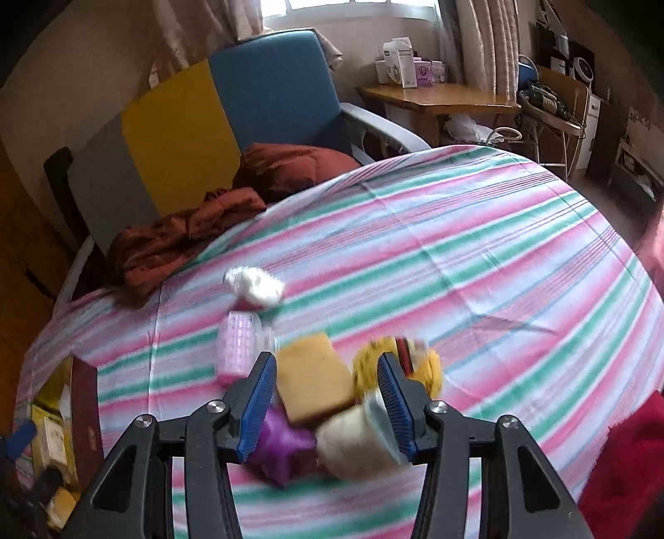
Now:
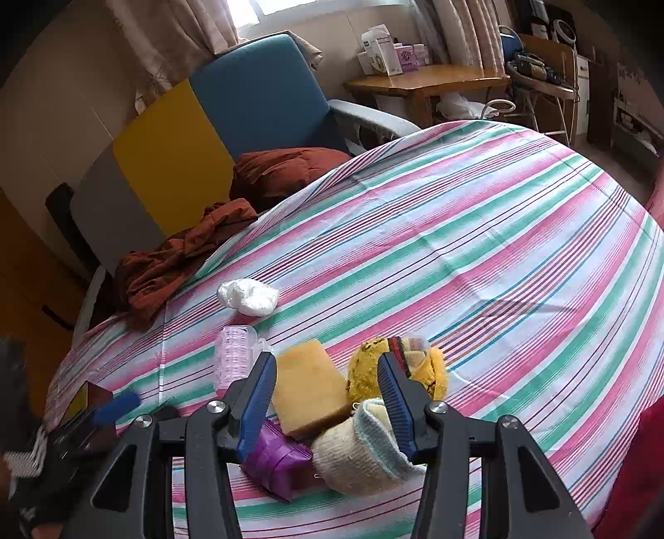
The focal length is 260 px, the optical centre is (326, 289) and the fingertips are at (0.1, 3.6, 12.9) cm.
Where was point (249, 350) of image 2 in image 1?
[253, 337]
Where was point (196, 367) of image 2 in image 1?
[193, 349]
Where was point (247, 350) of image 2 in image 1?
[251, 337]
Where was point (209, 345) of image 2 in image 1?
[209, 329]
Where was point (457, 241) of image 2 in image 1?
[456, 258]
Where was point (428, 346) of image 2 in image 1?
[428, 349]
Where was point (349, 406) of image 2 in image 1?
[355, 396]
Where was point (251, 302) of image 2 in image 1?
[257, 291]
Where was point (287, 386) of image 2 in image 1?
[293, 375]
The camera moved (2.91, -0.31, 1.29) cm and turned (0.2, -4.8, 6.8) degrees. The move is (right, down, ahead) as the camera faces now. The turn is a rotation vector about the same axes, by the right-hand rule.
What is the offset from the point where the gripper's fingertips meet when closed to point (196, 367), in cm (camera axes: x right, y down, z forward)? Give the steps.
Same point in image 1: (193, 349)
Lens distortion: too large to triangulate
Depth by eye: about 27.0 cm
Right of the camera: about -15.5 cm
Down from the camera: about 9.2 cm
Offset = (right, down, depth) - fingertips = (-15.5, 9.2, 27.0) - (0.1, 3.6, 12.9) = (-15.6, 5.6, 14.1) cm
Between the fingers? no
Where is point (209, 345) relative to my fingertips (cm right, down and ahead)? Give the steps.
Same point in image 1: (209, 329)
Lens distortion: small
Without the rotation = (209, 329) rotated by (-0.2, 4.8, -6.8) degrees = (240, 341)
Disparity in x = 240 - 209 = 31 px
Pixels from centre = 240 - 326 = -86 px
Depth = (focal length * move right - pixels from centre * move ahead) / disparity = (260 * 2.91 - (-86) * 1.29) / 31 = (756.6 - (-110.94)) / 31 = 867.54 / 31 = 28.0 cm
Right of the camera: about -13.8 cm
Down from the camera: about 6.6 cm
Offset = (right, down, depth) - fingertips = (-13.8, 6.6, 28.0) - (0.1, 3.6, 12.9) = (-13.9, 3.0, 15.1) cm
Between the fingers? no
